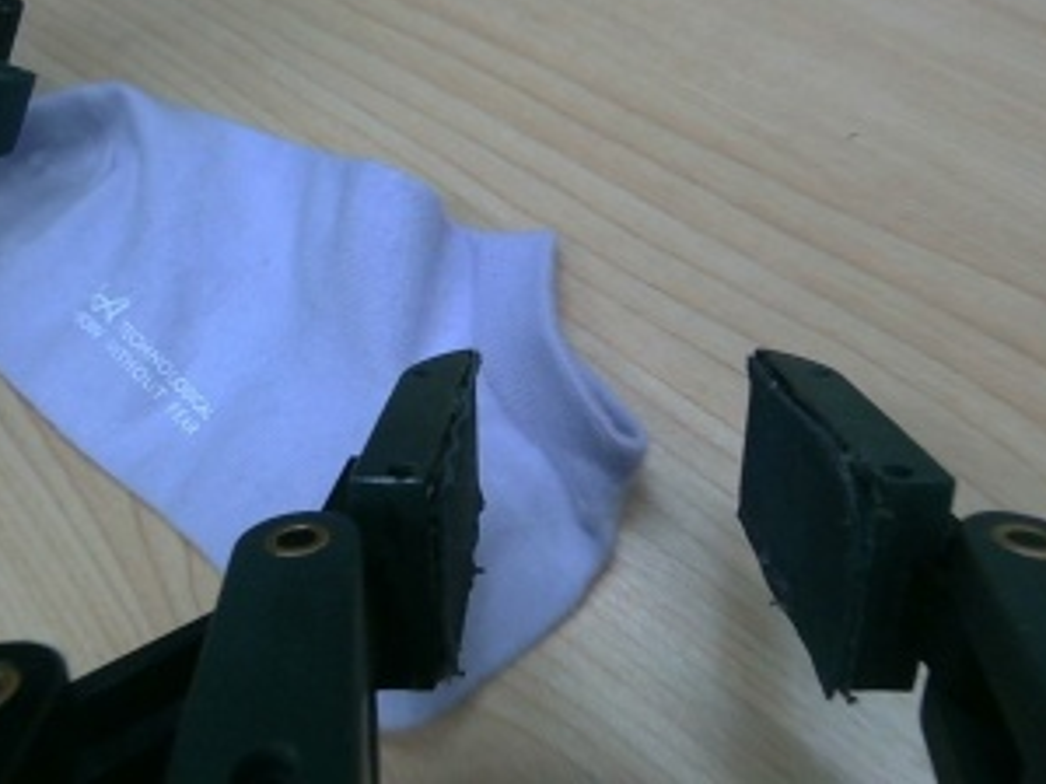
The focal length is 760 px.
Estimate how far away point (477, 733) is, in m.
0.117
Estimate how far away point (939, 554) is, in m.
0.070
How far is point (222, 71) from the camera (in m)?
0.209
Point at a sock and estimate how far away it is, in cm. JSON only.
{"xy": [201, 274], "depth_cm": 16.3}
